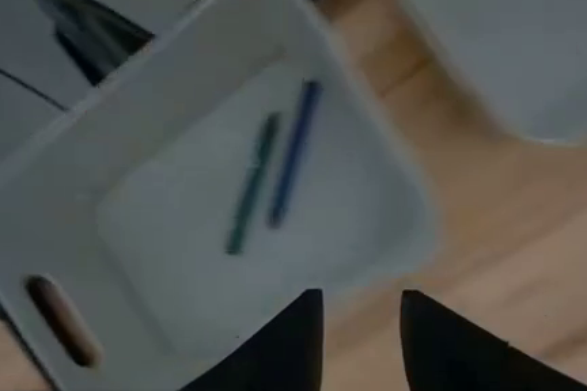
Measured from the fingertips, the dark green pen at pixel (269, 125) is 17.7cm away.
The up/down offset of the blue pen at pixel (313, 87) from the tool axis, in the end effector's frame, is 5.1cm up.
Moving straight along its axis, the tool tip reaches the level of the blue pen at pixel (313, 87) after 17.0cm.
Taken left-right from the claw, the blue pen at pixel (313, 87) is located 2.0cm to the left.
